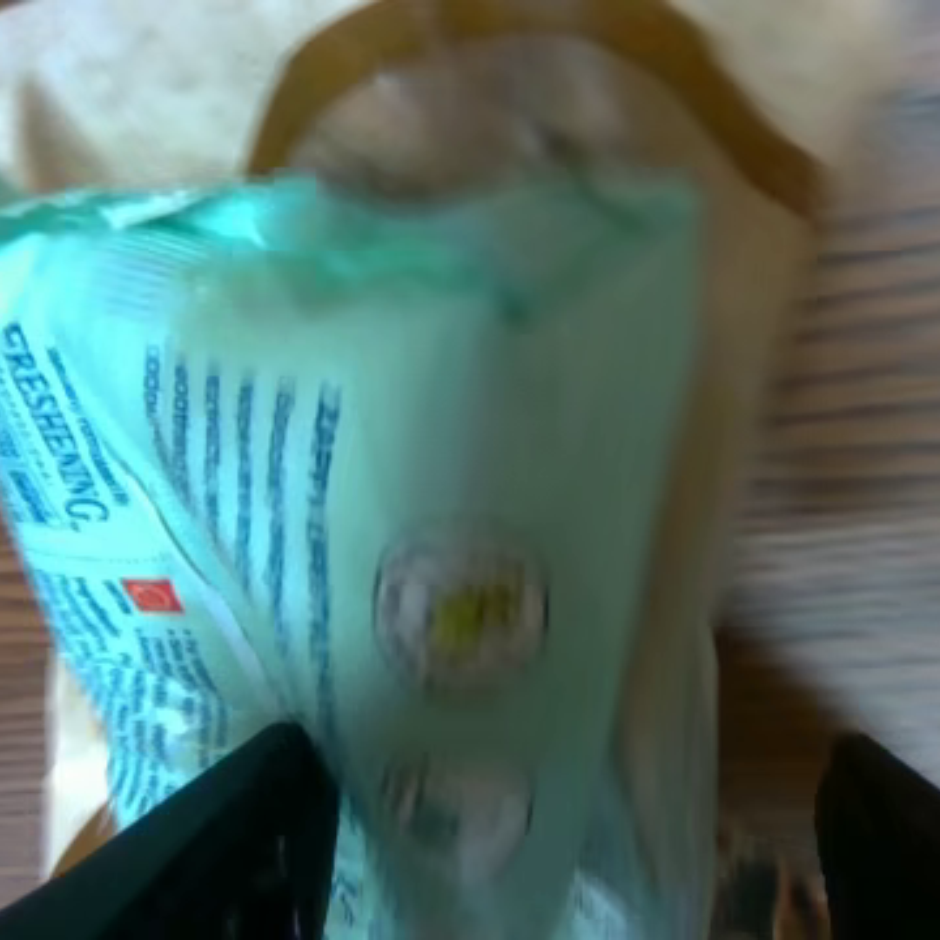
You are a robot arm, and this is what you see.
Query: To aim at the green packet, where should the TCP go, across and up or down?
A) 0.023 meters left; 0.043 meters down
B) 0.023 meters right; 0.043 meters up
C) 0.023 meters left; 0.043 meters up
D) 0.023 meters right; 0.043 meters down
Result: C) 0.023 meters left; 0.043 meters up
